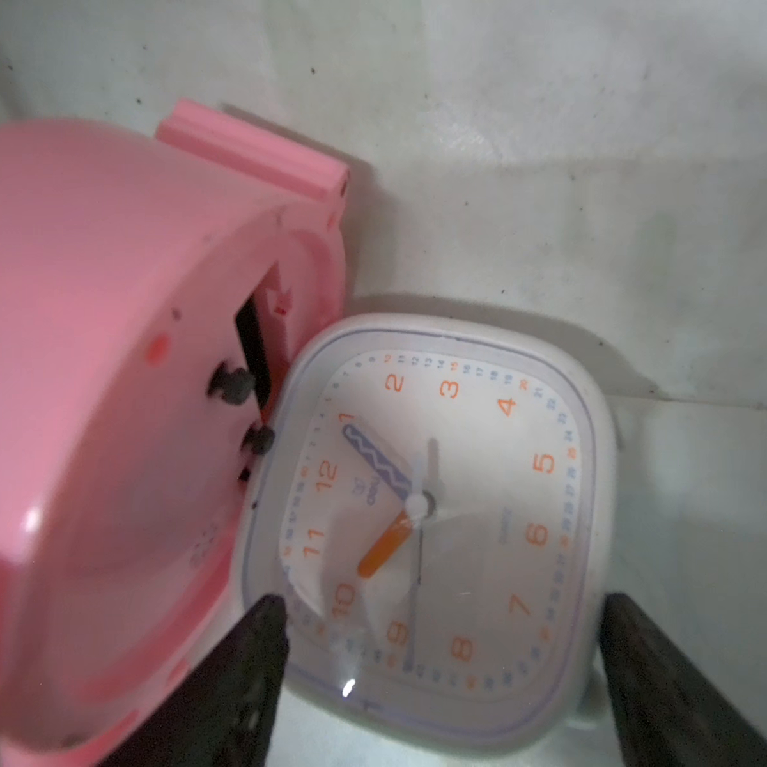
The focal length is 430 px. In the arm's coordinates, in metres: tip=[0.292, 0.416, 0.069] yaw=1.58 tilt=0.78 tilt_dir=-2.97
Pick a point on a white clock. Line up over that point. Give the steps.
White clock: at (434, 519)
Where the gripper would land: (437, 610)
Error right in the image ≈ -0.001 m
Error up in the image ≈ 0.020 m
Image right, in the arm's axes = (cos(yaw), sin(yaw)) = (cos(1.58), sin(1.58)) = (-0.009, 1.000)
Image up, in the arm's axes = (-sin(yaw), cos(yaw)) = (-1.000, -0.009)
Move = error right × image right + error up × image up = -0.001 × (-0.009, 1.000) + 0.020 × (-1.000, -0.009) = (-0.020, -0.001) m
Target = tip + move = (0.292, 0.416) + (-0.020, -0.001) = (0.272, 0.415) m
Distance to move = √((-0.020)² + (-0.001)²) = 0.02002 m
Lined up before the move (within 0.02 m)? 0.02002 ≥ 0.02, so no
